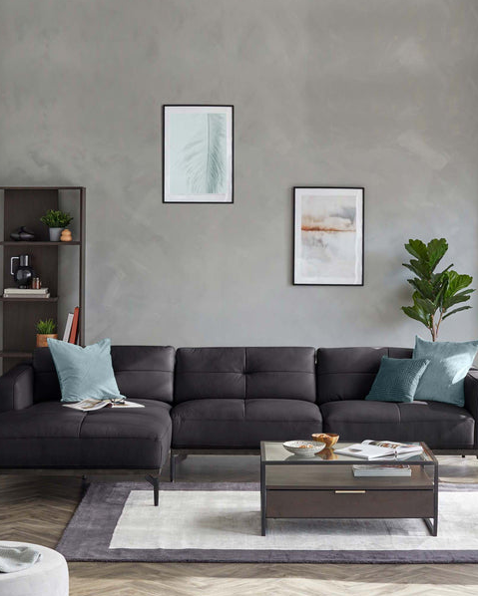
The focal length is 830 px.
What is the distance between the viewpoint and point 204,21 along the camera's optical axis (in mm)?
6613

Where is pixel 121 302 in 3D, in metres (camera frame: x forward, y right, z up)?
(6.66, -0.94, -0.04)

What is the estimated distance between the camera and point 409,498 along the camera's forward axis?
4.20 m

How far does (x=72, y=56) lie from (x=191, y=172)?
4.31 ft

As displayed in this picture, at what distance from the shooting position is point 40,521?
444 cm

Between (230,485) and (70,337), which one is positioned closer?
(230,485)

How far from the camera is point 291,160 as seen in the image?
262 inches

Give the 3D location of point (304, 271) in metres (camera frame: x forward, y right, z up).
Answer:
(6.67, 0.53, 0.21)

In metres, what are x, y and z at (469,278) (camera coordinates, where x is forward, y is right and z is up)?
(6.32, 1.75, 0.15)

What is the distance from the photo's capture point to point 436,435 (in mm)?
5157

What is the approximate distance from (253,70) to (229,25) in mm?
403

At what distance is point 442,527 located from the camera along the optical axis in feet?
14.2

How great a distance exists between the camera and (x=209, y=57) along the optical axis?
21.7ft

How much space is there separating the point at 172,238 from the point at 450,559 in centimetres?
360

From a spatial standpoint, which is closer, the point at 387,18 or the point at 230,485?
the point at 230,485

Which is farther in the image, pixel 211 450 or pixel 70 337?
pixel 70 337

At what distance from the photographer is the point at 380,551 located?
3.98 m

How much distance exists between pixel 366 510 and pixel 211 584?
3.24ft

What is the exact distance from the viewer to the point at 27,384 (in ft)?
17.8

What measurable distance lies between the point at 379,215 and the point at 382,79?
1.09 metres

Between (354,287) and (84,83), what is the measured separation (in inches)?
106
